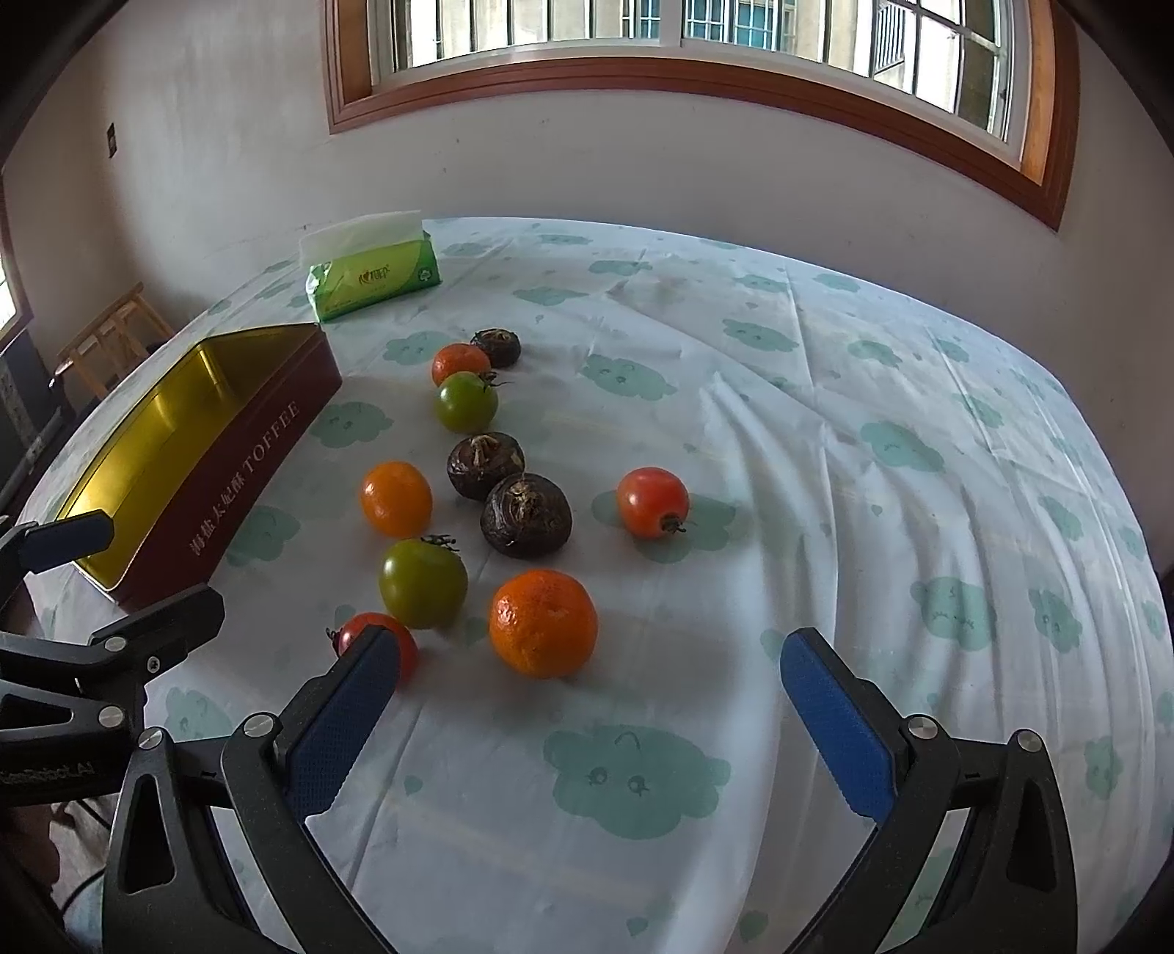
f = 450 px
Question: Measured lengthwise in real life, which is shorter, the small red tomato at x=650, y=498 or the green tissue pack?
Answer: the small red tomato

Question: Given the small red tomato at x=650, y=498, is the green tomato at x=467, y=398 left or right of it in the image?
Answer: left

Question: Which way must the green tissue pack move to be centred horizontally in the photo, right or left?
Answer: right

